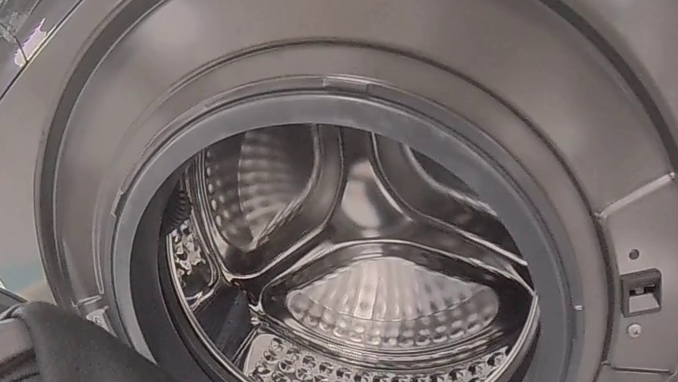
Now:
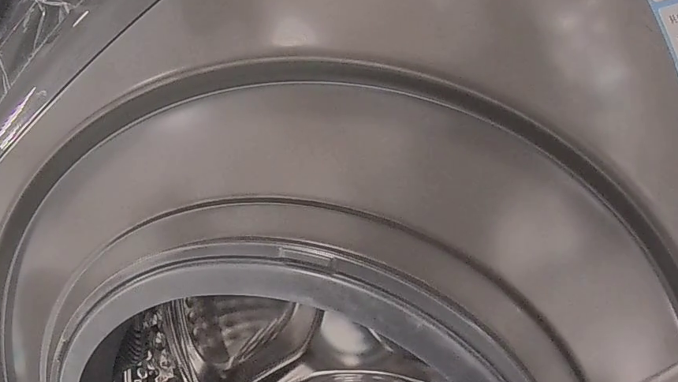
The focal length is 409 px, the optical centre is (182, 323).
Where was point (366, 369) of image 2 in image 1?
[385, 239]
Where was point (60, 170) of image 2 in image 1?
[116, 34]
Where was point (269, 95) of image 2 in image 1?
out of view
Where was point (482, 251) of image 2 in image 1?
[489, 77]
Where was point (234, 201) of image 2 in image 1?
[281, 46]
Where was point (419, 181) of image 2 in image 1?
[436, 21]
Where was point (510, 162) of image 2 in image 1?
[506, 5]
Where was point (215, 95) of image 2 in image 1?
out of view
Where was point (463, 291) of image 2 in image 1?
[476, 111]
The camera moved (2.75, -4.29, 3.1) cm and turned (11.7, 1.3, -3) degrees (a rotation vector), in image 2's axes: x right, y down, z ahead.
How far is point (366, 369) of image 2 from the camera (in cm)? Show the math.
In image 1: (385, 239)
Lens distortion: too large to triangulate
Estimated depth ≈ 45.1 cm
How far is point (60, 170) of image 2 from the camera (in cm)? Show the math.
In image 1: (116, 34)
Lens distortion: too large to triangulate
Estimated depth ≈ 19.7 cm
